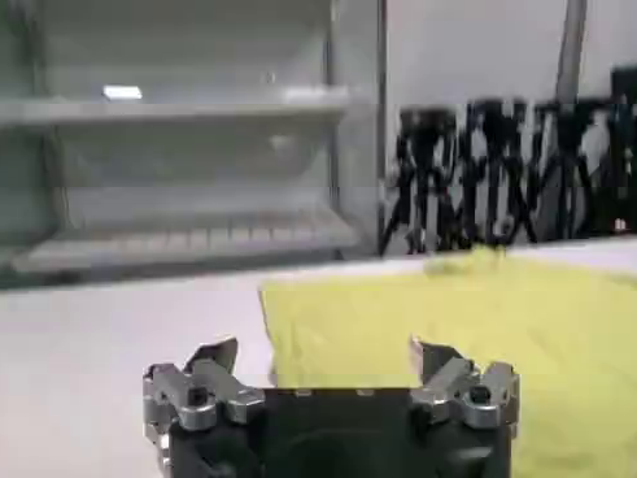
point-to-point distance the surface at column 414, row 48–the T-shirt at pixel column 493, row 338: 1.50 m
the surface at column 414, row 48 depth from viewpoint: 1.69 m
the T-shirt at pixel column 493, row 338 distance from lens: 0.47 m
lens-to-surface at column 199, row 301 distance: 0.59 m
camera-to-surface at column 440, row 327 distance: 0.50 m
closer to viewer the surface at column 11, row 183 vs the surface at column 118, row 73: the surface at column 11, row 183
camera-to-surface at column 118, row 178 distance: 1.38 m
direct distance the surface at column 118, row 178–the surface at column 199, row 301: 0.97 m
